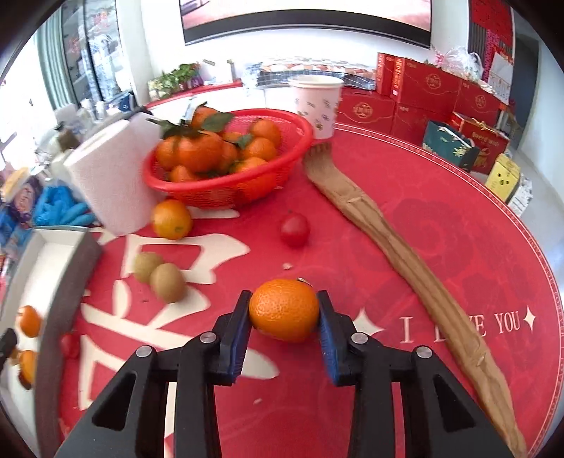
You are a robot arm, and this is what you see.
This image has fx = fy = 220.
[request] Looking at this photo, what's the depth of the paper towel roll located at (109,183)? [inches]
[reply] 5.6 inches.
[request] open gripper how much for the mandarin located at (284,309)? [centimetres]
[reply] 3.3 centimetres.
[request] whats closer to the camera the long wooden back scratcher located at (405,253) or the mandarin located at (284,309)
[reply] The mandarin.
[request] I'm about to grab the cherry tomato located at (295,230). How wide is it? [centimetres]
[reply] 2.2 centimetres.
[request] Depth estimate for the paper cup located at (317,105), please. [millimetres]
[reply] 232 millimetres.
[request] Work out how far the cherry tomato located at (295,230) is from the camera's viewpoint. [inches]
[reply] 6.0 inches.
